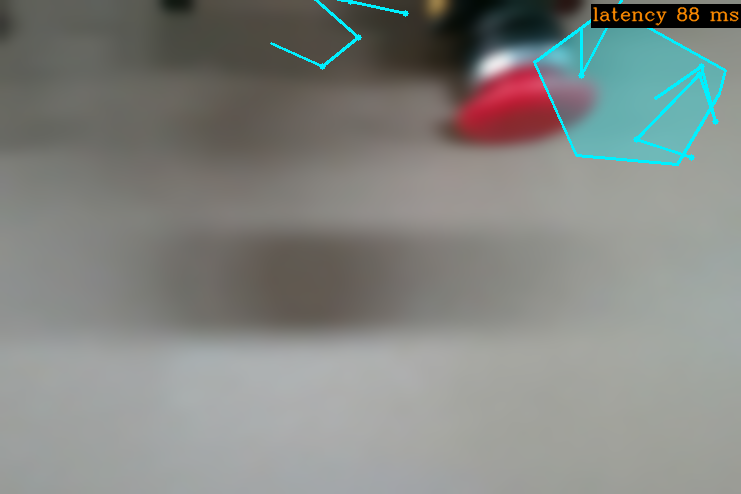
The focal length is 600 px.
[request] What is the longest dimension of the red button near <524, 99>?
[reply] 0.040 m.
